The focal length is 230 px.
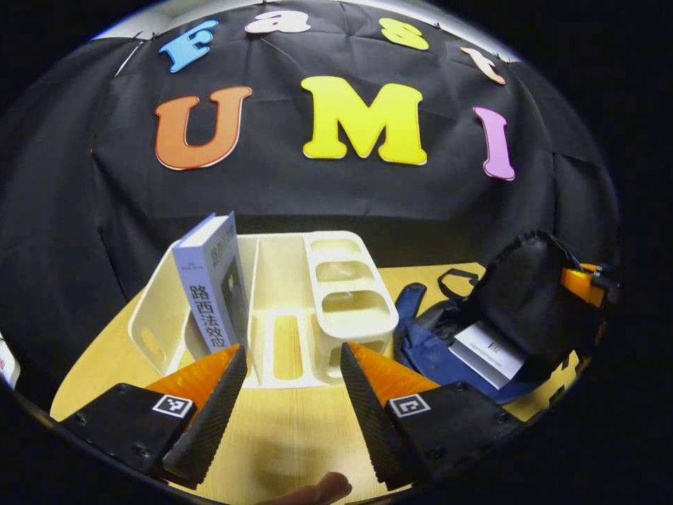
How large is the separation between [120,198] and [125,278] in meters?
0.33

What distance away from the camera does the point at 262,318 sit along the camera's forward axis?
15.94 inches

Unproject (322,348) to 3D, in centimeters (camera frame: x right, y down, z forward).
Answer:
(-1.3, 13.1, 24.3)

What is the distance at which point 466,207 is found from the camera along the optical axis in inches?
23.72

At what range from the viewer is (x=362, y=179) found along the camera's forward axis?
0.56 metres

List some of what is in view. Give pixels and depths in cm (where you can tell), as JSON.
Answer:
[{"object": "schoolbag", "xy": [433, 348], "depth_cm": 33.2}, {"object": "bench", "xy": [287, 435]}, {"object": "bookshelf", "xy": [301, 308], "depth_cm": 44.5}]

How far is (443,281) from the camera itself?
0.61 m

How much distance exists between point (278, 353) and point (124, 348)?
1.002 feet

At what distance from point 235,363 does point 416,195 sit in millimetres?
609

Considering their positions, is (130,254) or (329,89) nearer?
(329,89)

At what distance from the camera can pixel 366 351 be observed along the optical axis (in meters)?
0.13

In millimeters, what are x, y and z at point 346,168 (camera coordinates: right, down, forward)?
(33, -247, 544)

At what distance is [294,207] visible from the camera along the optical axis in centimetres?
55.5

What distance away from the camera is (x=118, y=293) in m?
0.49

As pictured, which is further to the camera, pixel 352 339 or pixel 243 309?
pixel 243 309

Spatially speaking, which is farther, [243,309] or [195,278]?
[243,309]

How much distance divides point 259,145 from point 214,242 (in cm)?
41.2

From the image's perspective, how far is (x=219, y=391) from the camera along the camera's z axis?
2.92 inches
